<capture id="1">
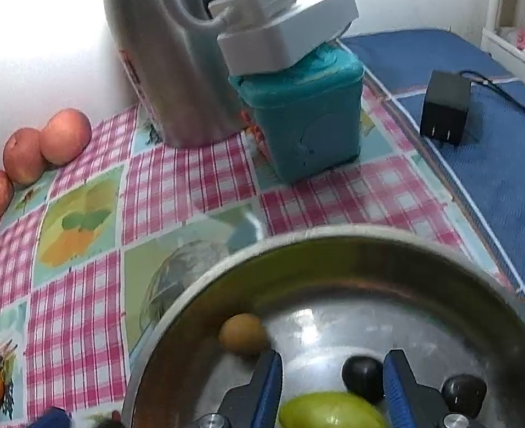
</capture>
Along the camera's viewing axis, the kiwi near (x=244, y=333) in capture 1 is 0.169 metres out.
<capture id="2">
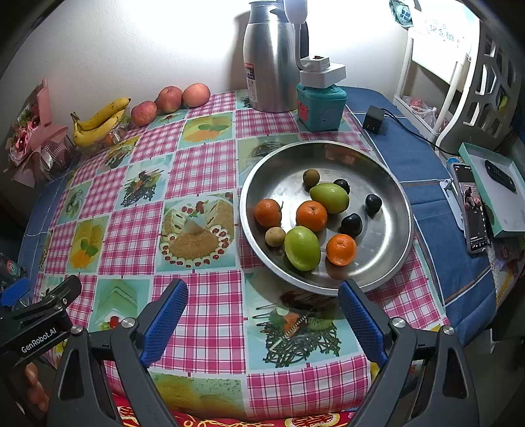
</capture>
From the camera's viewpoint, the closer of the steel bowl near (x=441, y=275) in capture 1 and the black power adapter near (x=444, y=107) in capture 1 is the steel bowl.
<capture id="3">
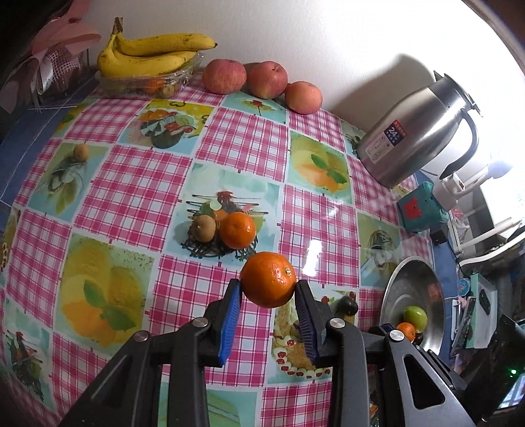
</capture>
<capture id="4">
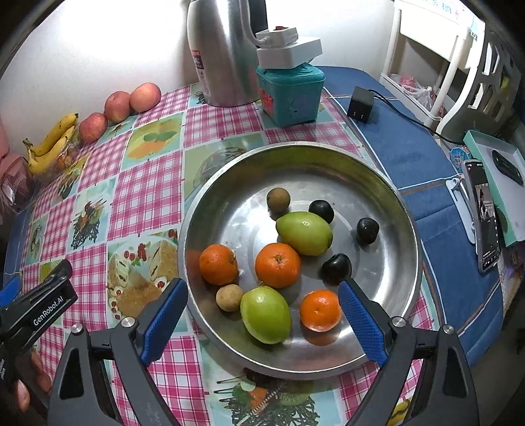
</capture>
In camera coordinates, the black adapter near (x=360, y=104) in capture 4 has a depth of 0.248 metres.
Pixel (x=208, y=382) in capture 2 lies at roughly 0.158 metres from the camera.
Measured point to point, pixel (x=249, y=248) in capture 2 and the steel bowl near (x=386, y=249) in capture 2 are 0.180 metres apart.
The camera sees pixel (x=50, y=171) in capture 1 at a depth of 0.402 metres.
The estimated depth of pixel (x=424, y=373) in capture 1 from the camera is 0.151 metres.
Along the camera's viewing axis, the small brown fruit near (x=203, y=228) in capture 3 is 0.185 metres out.
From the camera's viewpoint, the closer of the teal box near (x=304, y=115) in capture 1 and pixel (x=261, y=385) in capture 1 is pixel (x=261, y=385) in capture 1.
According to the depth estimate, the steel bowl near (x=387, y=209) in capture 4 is 0.187 metres from the camera.
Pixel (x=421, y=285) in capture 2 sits 0.196 metres from the camera.
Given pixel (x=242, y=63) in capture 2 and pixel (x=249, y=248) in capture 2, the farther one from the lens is pixel (x=242, y=63) in capture 2.
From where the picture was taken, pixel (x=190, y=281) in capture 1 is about 0.229 metres away.
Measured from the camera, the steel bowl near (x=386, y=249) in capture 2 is 0.223 metres away.
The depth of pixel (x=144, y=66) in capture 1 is 0.260 metres.
